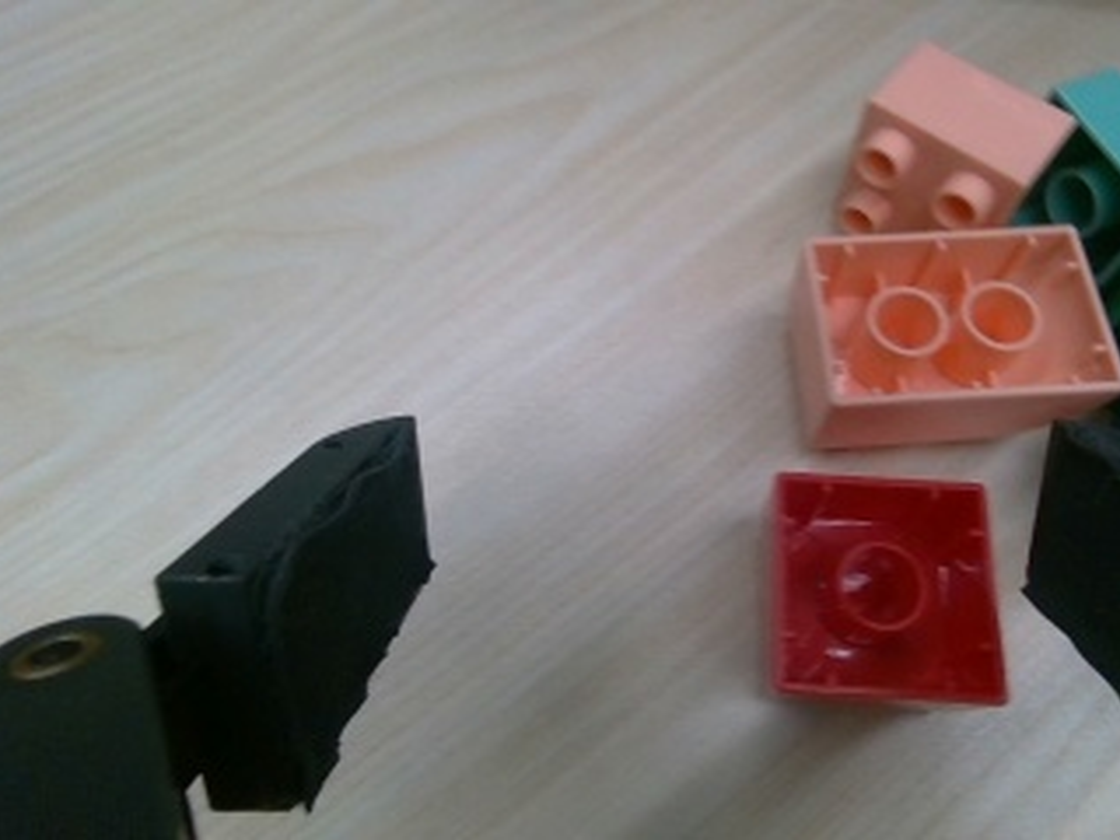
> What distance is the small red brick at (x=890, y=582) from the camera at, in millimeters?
It's 118 mm away.
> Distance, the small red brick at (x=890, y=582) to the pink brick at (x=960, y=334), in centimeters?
Best guess: 4.4 cm.
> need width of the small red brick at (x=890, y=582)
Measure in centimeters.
The small red brick at (x=890, y=582): about 3.3 cm.
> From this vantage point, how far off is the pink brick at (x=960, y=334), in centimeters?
The depth is 12.8 cm.
